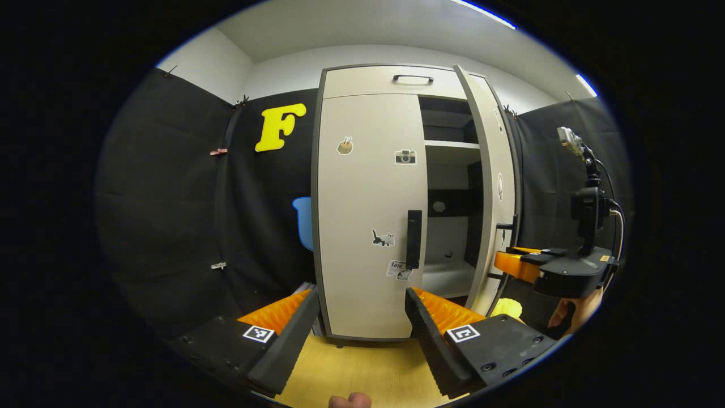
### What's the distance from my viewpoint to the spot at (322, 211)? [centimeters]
Roughly 41.4 centimeters.

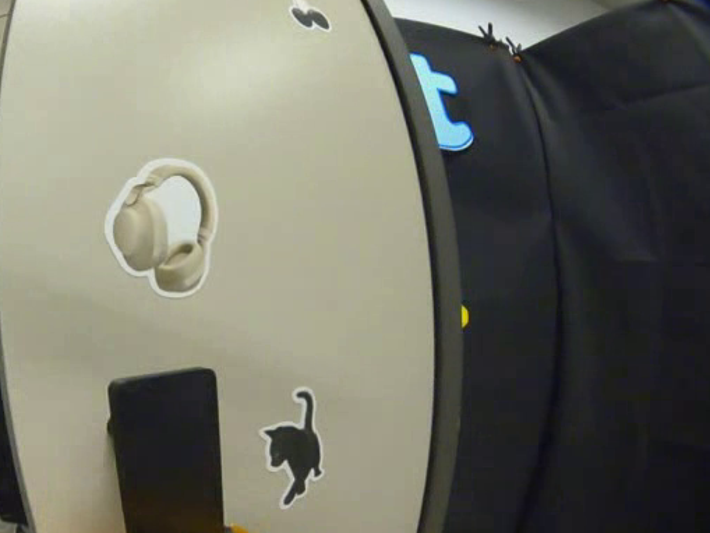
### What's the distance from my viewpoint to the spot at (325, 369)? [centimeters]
Roughly 16.2 centimeters.

